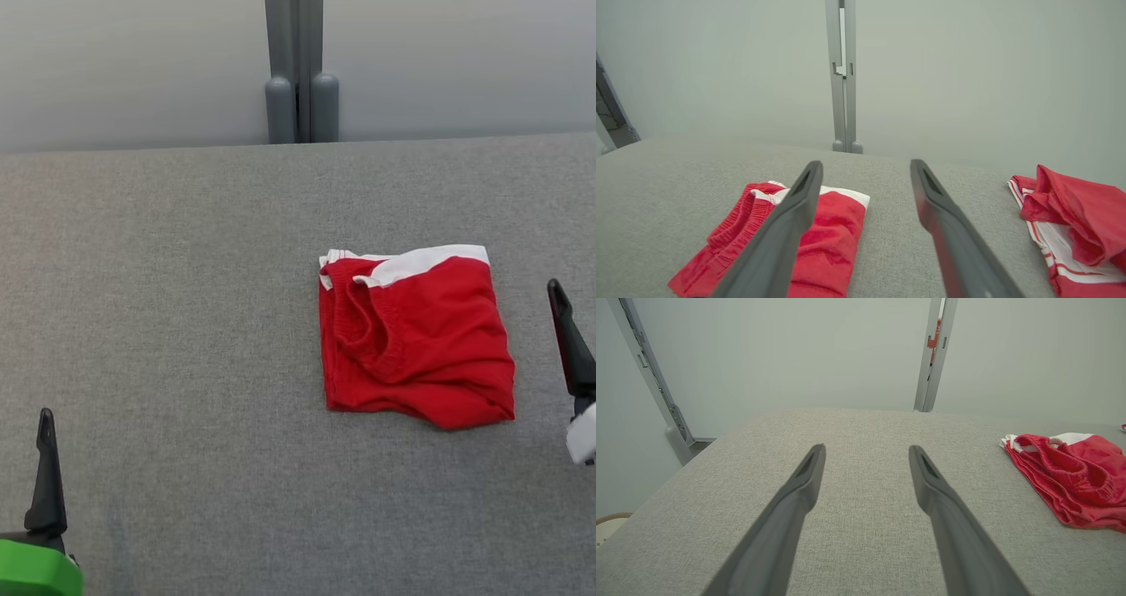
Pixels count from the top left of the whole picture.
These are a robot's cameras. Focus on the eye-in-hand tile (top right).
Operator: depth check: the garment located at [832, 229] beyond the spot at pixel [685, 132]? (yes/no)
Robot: no
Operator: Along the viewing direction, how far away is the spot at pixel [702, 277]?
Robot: 19.7cm
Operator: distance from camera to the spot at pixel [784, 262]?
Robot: 6.6cm
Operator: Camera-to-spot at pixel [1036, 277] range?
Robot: 21.9cm
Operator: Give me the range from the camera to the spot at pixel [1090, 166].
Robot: 66.7cm
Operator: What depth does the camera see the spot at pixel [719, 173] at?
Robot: 36.9cm
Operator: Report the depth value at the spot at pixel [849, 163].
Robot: 41.9cm
